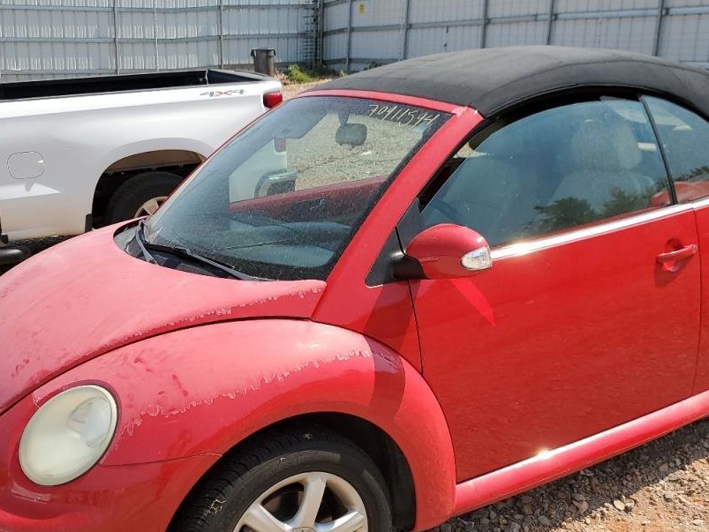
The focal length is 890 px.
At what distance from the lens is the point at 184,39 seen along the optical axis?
25.6 meters

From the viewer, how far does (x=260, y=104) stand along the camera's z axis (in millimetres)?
6882

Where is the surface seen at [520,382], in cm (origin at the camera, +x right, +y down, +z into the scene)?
(56, 39, 296)

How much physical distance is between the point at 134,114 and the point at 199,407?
4484 millimetres

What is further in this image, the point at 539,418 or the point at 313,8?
the point at 313,8

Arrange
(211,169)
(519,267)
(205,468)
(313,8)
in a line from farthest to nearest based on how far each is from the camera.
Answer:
1. (313,8)
2. (211,169)
3. (519,267)
4. (205,468)

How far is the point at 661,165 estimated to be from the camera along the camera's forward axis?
334cm

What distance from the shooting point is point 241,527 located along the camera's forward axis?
2.49 meters

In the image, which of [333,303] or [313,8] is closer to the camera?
[333,303]

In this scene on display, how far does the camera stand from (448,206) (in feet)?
9.43

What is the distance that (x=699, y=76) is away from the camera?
368 cm

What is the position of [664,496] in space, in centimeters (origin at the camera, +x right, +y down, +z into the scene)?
(125, 93, 352)

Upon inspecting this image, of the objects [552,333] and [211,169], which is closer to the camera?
[552,333]

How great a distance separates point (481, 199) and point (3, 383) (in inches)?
62.6

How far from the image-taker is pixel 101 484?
2302 mm

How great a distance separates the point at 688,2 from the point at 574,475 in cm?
1382

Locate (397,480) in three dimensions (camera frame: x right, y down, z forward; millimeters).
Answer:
(138, 686, 2792)

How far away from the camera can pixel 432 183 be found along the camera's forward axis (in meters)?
2.85

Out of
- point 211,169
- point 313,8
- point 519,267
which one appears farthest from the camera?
point 313,8

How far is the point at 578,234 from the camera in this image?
305 centimetres

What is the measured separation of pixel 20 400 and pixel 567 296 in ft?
5.78

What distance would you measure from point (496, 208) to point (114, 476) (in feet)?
4.87

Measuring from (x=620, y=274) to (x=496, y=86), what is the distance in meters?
0.79
